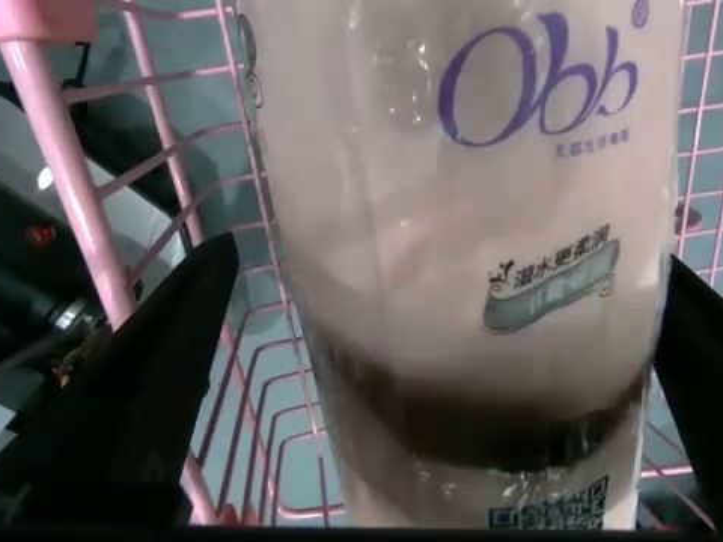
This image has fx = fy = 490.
From where this photo was taken, how far away is point (139, 139) (millimetres)? Number only.
786
Between point (139, 202) and point (3, 342), what's the distance (millimetres)? Number only.
289
What's the camera's distance to point (139, 202) (millimetres)? Number only.
602
